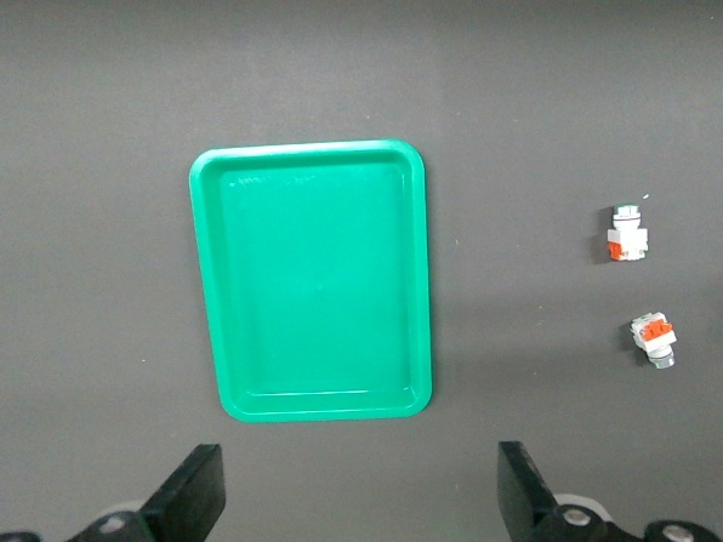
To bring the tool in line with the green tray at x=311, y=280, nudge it left.
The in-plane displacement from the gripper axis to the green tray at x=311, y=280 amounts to 3.5 inches to the left and 1.8 inches up.
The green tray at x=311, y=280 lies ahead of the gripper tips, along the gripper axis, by 16.5 inches.
